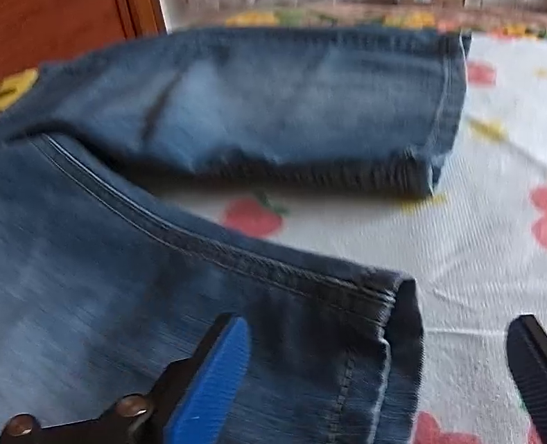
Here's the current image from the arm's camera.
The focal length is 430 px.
Measure how far the spot at (491, 1) and the spot at (382, 1) are from each other. (Unit: cm)
Answer: 51.3 centimetres
Work out whether the spot at (188, 376) or the spot at (491, 1) is the more distant one.
Answer: The spot at (491, 1)
In this picture, how far from the camera is the spot at (382, 1)? (Unit: cm)
Answer: 179.9 centimetres
How far do you reckon the spot at (188, 376) is from the spot at (130, 435)? (Unit: cm)
Answer: 2.3 centimetres
